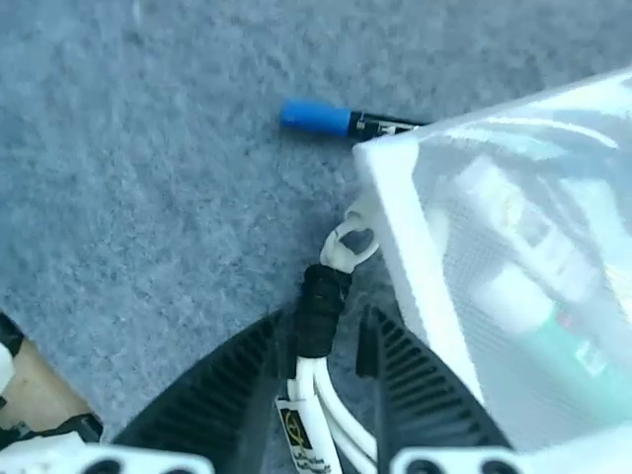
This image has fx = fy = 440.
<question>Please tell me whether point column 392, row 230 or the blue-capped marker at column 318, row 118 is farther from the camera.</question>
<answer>The blue-capped marker at column 318, row 118</answer>
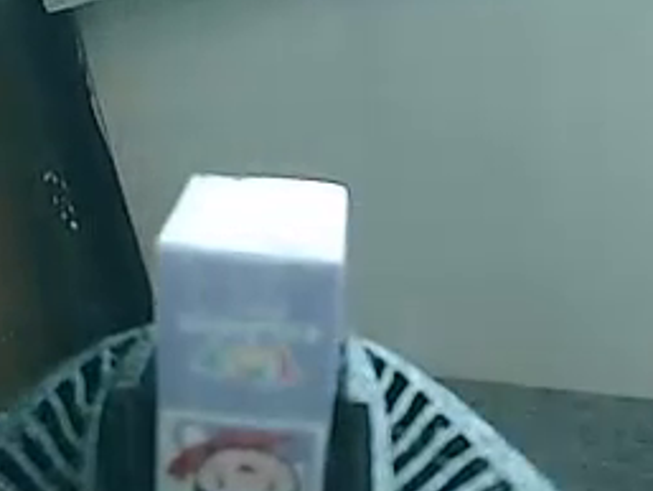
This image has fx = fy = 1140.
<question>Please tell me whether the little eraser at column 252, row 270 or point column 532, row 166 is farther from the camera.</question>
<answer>Point column 532, row 166</answer>
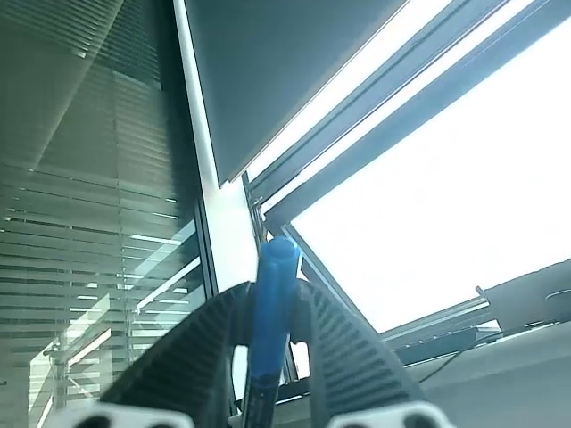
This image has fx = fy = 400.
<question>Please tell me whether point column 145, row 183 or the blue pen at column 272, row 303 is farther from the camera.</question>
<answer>Point column 145, row 183</answer>
